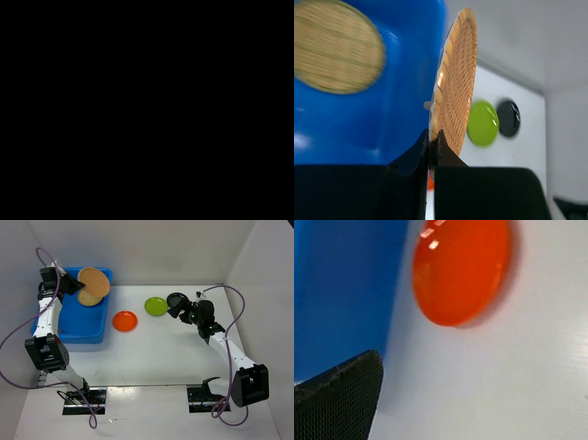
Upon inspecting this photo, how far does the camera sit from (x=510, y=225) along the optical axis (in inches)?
17.14

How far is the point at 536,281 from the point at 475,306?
7.2cm

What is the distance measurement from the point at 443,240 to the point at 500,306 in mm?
120

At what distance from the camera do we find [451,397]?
0.48 metres

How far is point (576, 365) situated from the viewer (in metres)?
0.36

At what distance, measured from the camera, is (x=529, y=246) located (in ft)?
1.35

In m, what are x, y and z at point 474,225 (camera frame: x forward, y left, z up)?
(0.468, -0.036, 0.113)

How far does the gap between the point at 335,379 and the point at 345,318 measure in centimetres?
41.2

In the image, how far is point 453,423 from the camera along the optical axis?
46.9 cm

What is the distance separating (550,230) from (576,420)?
0.17m

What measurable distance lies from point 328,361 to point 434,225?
7.61 inches

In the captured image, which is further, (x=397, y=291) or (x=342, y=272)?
(x=397, y=291)

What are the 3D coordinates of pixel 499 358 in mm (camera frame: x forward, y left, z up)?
(428, -57, -28)

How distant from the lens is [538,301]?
1.301 ft

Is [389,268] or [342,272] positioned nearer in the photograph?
[342,272]

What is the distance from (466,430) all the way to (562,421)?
0.393 ft

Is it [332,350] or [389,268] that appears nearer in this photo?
[332,350]

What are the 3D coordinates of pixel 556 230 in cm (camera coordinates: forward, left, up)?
(38.9, -10.5, 9.2)

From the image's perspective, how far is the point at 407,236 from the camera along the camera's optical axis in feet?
1.88

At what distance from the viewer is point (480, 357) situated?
1.473 ft

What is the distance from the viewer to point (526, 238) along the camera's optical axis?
0.42 metres
